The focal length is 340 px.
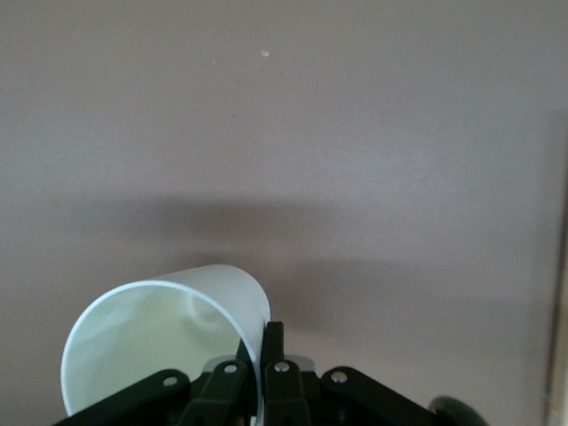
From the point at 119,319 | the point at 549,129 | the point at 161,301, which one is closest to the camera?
the point at 119,319

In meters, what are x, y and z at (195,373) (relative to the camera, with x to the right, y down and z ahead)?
(-0.050, 0.088, 0.189)

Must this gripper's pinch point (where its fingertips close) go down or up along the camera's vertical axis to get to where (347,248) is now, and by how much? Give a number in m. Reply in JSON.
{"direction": "up", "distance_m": 0.034}

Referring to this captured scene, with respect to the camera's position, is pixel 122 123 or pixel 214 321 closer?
pixel 214 321

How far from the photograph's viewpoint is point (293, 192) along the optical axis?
263 millimetres

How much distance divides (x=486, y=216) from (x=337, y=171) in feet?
0.377

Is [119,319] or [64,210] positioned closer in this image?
[119,319]

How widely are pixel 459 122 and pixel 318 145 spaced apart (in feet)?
0.344

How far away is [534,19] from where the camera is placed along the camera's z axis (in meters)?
0.244

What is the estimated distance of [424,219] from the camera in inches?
10.09

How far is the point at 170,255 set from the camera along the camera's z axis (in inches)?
10.73

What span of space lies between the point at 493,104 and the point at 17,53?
0.371 meters

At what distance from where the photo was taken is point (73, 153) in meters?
0.275

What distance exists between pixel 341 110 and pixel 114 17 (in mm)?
192

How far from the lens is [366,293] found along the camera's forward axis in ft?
0.860

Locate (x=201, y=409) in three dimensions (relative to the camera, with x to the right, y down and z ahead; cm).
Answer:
(-2.2, 5.1, 9.0)

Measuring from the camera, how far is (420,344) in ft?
0.856

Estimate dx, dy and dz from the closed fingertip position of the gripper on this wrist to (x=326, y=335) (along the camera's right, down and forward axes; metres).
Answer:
(0.042, 0.035, 0.102)

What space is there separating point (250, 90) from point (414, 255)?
177mm

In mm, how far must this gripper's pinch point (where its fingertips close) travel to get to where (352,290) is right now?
117

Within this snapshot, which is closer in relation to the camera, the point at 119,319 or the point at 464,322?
the point at 119,319

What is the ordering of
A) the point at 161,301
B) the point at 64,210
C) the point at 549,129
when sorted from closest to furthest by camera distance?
1. the point at 161,301
2. the point at 549,129
3. the point at 64,210

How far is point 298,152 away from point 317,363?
16.5 centimetres

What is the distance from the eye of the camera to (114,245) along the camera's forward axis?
10.86 inches

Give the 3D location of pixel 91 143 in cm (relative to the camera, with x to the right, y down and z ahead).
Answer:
(-15.6, -5.7, 27.3)

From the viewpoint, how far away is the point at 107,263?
277 mm

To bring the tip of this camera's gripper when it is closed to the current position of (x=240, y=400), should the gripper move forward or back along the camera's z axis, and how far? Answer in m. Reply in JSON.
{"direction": "back", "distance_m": 0.060}
